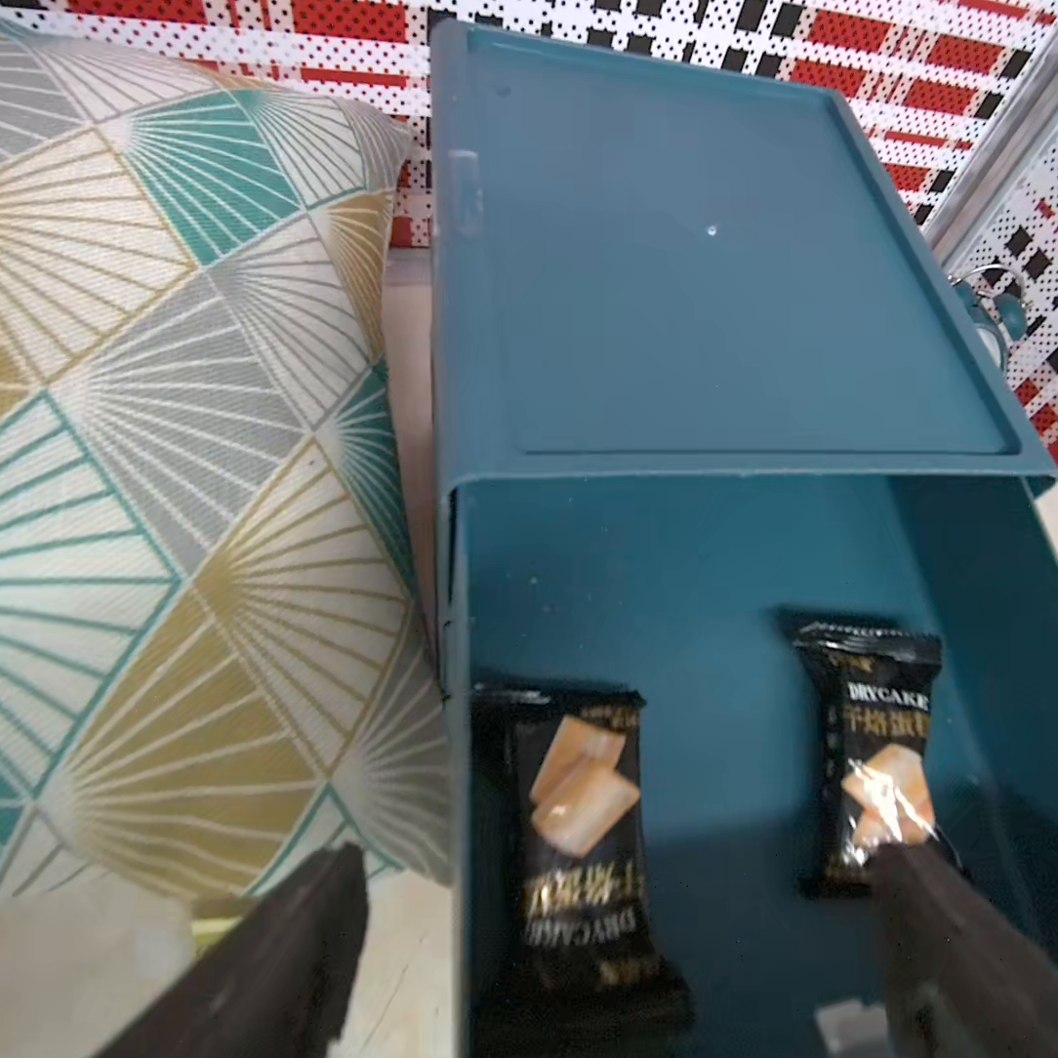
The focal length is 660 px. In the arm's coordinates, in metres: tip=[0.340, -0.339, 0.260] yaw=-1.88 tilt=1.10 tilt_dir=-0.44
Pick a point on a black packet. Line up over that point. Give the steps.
Black packet: pixel (588, 985)
Spot straight below the gripper: (535, 928)
Gap right in the image ≈ 0.013 m
Gap up in the image ≈ -0.011 m
Image right, in the arm's axes = (cos(yaw), sin(yaw)) = (cos(-1.88), sin(-1.88)) = (-0.304, -0.953)
Image up, in the arm's axes = (-sin(yaw), cos(yaw)) = (0.953, -0.304)
Move = gap right * image right + gap up * image up = 0.013 * (-0.304, -0.953) + (-0.011) * (0.953, -0.304) = (-0.014, -0.009) m
Goal = tip + move = (0.340, -0.339) + (-0.014, -0.009) = (0.326, -0.348) m
Length of the move = sqrt((-0.014)^2 + (-0.009)^2) = 0.017 m
Lined up before moving (within 0.02 m)? 0.017 < 0.02, so yes
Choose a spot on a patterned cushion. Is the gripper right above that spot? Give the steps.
Patterned cushion: pixel (48, 643)
Spot straight below the gripper: (535, 928)
Gap right in the image ≈ -0.146 m
Gap up in the image ≈ 0.069 m
Image right, in the arm's axes = (cos(yaw), sin(yaw)) = (cos(-1.88), sin(-1.88)) = (-0.304, -0.953)
Image up, in the arm's axes = (-sin(yaw), cos(yaw)) = (0.953, -0.304)
Move = gap right * image right + gap up * image up = -0.146 * (-0.304, -0.953) + 0.069 * (0.953, -0.304) = (0.110, 0.118) m
Goal = tip + move = (0.340, -0.339) + (0.110, 0.118) = (0.450, -0.221) m
Length of the move = sqrt(0.110^2 + 0.118^2) = 0.161 m
Lined up (within 0.02 m)? 0.161 >= 0.02, so no
